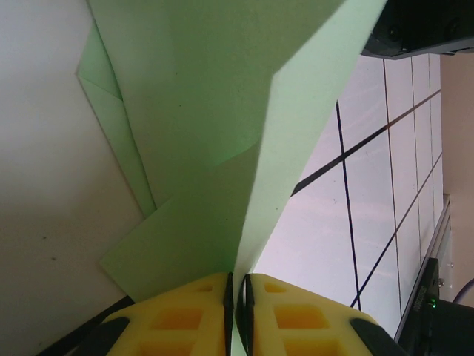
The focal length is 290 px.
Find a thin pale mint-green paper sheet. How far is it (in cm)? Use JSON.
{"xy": [96, 74], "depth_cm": 7.0}
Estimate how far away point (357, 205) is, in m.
0.20
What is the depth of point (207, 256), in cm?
9.1
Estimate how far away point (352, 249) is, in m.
0.20
